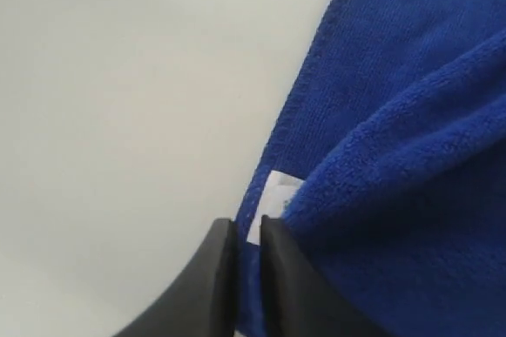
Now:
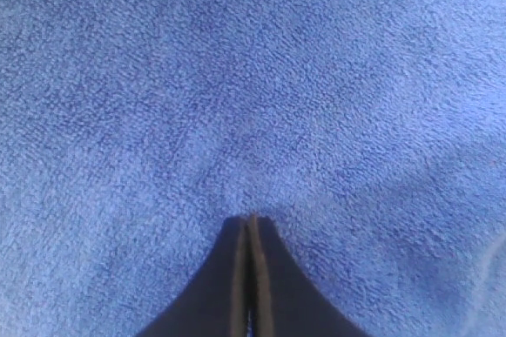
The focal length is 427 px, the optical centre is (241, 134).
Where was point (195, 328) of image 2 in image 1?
on the gripper
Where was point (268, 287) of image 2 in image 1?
on the gripper
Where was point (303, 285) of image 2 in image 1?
on the gripper
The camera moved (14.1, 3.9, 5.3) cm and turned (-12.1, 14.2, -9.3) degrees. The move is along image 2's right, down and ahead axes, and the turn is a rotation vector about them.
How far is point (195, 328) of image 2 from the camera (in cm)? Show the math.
In image 1: it moves with the camera, so can't triangulate
Estimated depth ≈ 6.8 cm
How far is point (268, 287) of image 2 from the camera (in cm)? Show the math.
In image 1: it moves with the camera, so can't triangulate
Estimated depth ≈ 8.1 cm
